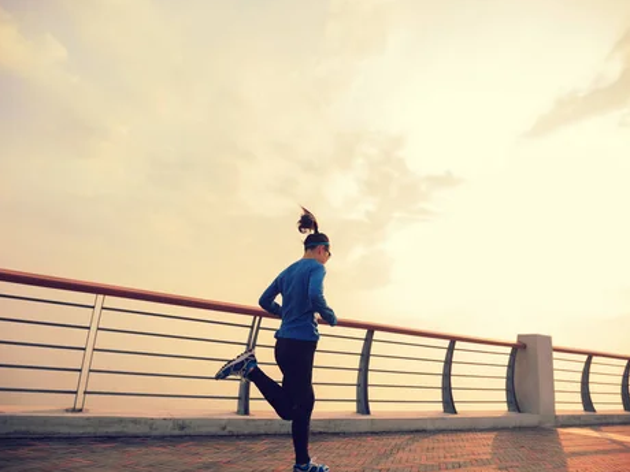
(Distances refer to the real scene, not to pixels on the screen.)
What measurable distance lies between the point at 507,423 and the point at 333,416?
11.8ft

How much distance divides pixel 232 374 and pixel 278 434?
7.23 ft

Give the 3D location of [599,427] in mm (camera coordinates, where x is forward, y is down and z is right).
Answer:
(8620, 3923, 5752)

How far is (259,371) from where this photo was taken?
378 centimetres

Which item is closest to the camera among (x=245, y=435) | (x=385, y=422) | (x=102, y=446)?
(x=102, y=446)

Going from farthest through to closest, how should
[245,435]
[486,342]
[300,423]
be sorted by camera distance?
1. [486,342]
2. [245,435]
3. [300,423]

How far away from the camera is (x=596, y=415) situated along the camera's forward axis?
9028mm

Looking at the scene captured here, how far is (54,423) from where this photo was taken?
439 cm

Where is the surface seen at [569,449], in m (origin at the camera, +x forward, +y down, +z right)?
(5.92, 3.00, 3.54)

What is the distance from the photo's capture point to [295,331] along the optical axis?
3.66 meters

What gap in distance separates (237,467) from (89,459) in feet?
4.19

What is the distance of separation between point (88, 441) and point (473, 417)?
5803mm

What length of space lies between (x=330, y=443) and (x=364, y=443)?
0.46 m

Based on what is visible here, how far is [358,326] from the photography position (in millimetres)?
6118

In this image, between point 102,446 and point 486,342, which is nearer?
point 102,446

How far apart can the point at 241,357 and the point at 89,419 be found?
2.10m

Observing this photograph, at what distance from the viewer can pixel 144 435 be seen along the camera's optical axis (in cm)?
478

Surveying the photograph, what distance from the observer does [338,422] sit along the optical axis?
598cm

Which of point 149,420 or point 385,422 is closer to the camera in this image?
point 149,420

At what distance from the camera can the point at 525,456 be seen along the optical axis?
17.1 ft

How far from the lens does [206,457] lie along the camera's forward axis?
13.4 ft

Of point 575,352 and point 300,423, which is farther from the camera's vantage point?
point 575,352

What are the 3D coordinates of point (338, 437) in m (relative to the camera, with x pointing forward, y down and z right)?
(5.76, 2.74, 0.32)
